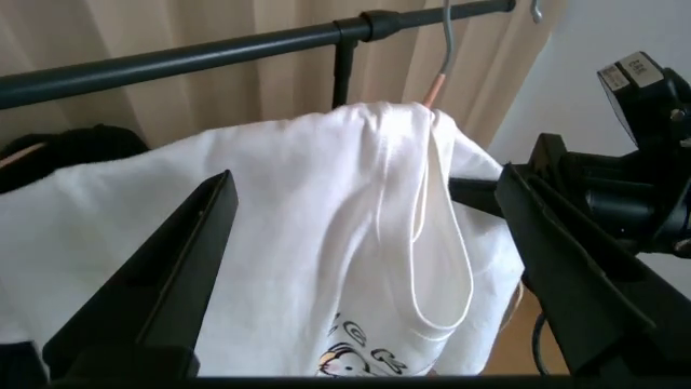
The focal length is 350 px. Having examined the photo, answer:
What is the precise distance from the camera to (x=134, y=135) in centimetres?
48.1

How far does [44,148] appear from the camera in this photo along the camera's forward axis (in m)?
0.360

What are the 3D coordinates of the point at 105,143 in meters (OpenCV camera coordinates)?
(-0.291, -0.061, 0.423)

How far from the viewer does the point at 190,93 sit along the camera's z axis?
22.29 inches

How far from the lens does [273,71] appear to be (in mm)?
616

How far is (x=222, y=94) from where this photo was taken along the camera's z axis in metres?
0.595

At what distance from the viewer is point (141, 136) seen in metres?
0.556

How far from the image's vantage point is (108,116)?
19.89 inches

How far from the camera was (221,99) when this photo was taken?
60.2 centimetres

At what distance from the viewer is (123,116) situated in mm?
520
